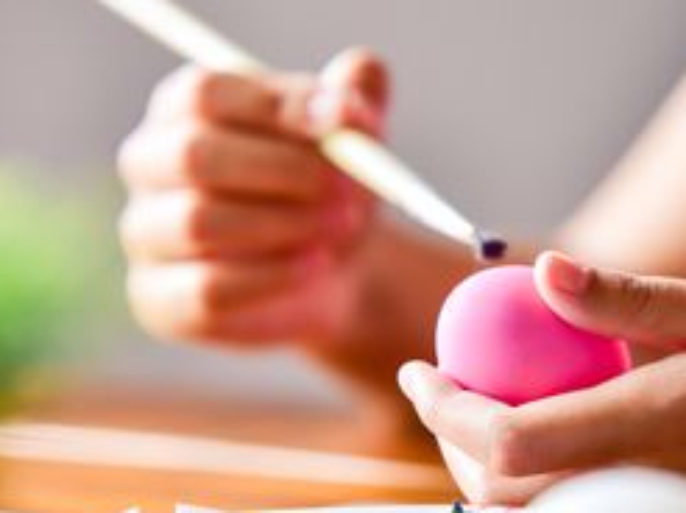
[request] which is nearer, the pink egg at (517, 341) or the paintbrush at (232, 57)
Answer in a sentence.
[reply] The pink egg is in front.
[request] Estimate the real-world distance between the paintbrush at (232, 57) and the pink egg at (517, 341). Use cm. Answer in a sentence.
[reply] They're about 30.4 cm apart.
